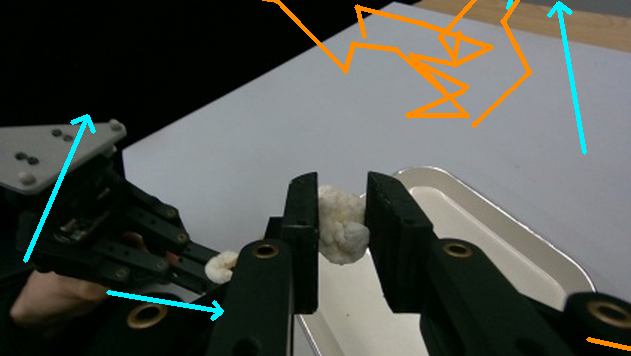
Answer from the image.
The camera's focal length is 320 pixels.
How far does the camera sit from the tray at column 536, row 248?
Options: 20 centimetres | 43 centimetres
20 centimetres
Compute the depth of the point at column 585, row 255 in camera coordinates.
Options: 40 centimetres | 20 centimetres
20 centimetres
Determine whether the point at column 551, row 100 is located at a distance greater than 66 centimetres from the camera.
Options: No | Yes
No
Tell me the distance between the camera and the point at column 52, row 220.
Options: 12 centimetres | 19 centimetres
19 centimetres
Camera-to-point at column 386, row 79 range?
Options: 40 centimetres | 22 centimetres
40 centimetres
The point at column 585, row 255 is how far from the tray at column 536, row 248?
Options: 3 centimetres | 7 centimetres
3 centimetres
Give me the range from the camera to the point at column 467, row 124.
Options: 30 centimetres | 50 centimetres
30 centimetres
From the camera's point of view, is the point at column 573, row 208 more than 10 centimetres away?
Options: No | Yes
Yes
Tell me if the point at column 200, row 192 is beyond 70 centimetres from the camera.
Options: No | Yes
No
